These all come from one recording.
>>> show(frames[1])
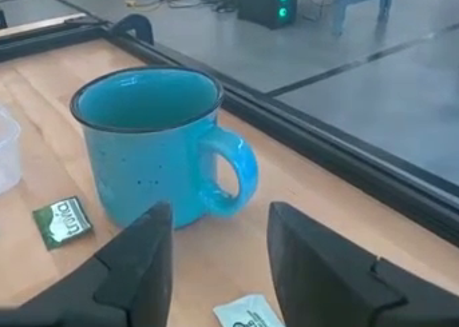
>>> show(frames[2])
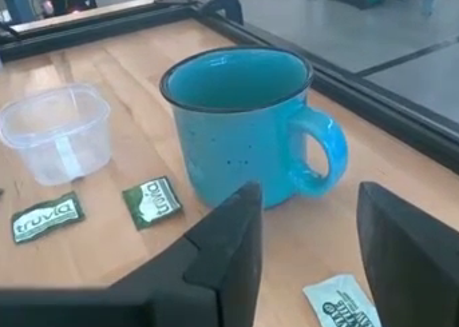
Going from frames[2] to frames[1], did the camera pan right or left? right
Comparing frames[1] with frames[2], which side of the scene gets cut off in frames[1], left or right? left
